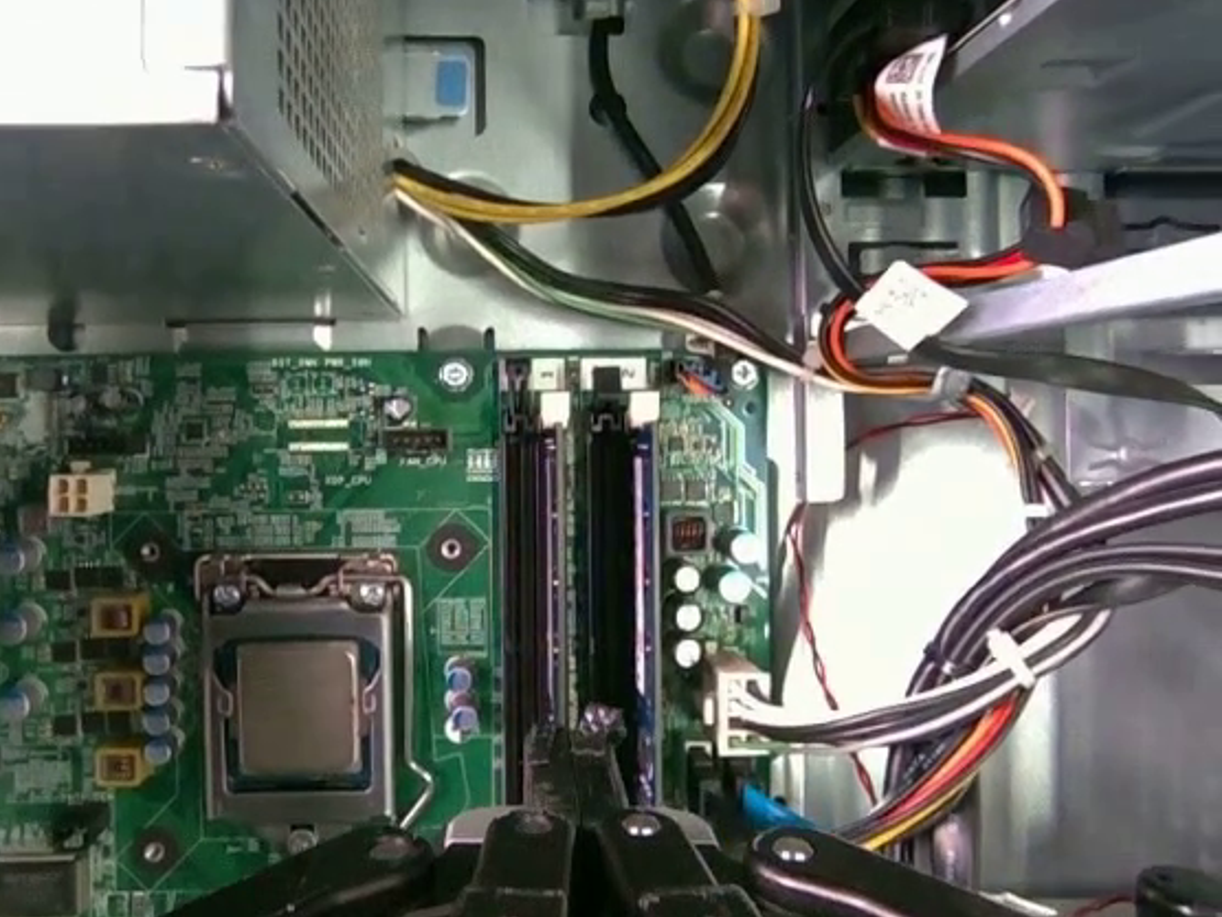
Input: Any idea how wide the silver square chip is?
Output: About 0.029 m
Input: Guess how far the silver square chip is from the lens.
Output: About 0.212 m
